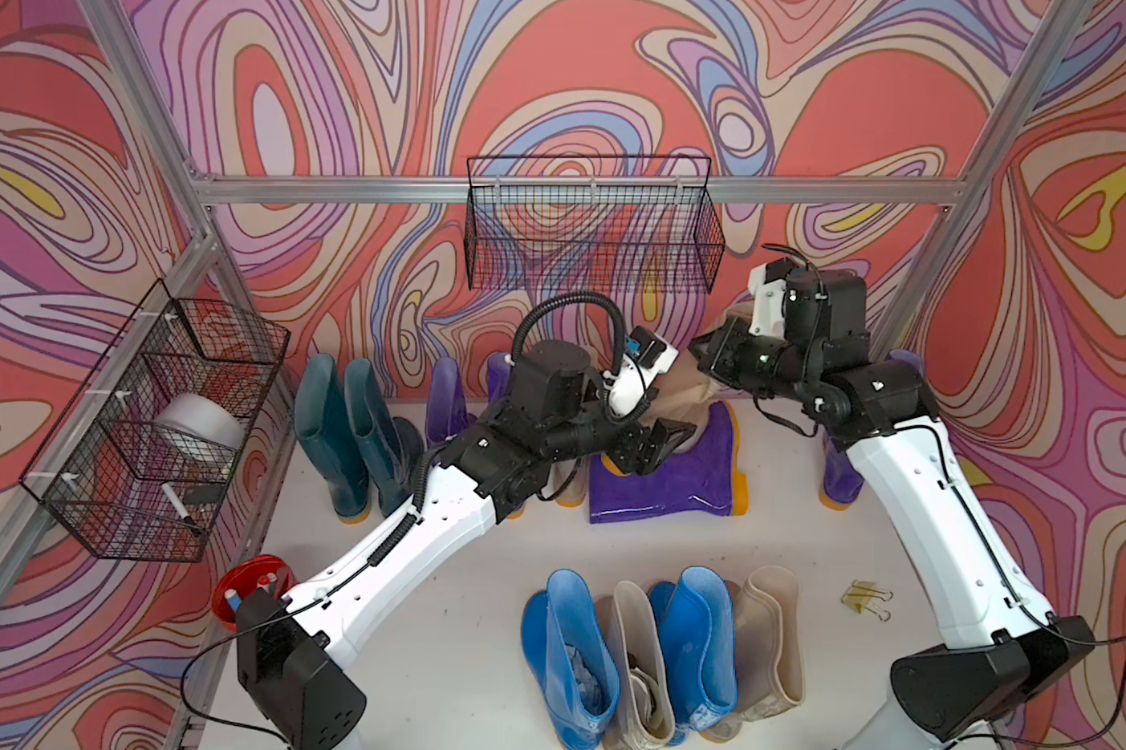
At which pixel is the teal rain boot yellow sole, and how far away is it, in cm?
(328, 440), 83.4 cm
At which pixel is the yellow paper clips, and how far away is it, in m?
(854, 598), 0.935 m
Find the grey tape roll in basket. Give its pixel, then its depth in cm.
(191, 422), 74.5 cm
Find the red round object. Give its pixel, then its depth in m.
(243, 577), 0.823 m
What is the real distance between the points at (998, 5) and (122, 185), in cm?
116.7
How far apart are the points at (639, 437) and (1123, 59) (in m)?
0.724
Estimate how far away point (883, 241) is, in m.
1.000
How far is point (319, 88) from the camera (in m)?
0.825
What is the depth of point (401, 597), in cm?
48.5
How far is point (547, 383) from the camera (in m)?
0.523
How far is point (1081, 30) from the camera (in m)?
0.738
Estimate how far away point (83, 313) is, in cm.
71.3
